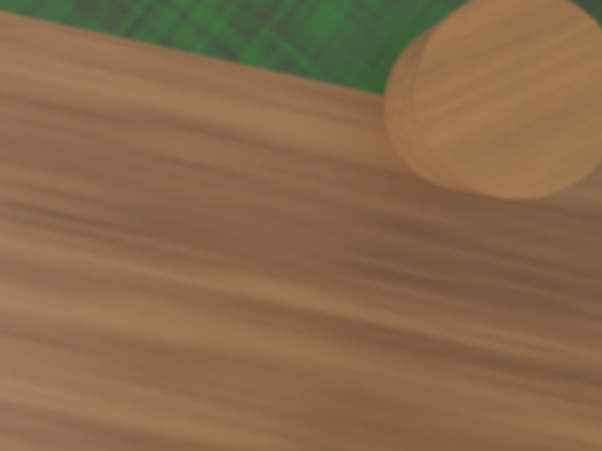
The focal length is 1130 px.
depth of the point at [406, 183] 7.6 inches.
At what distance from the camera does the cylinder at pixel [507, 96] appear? Around 6.3 inches.
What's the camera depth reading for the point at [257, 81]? The camera is 7.5 inches from the point at [257, 81].
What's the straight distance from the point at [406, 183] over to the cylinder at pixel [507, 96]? approx 1.5 inches
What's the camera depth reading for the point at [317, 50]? 7.5 inches or so.
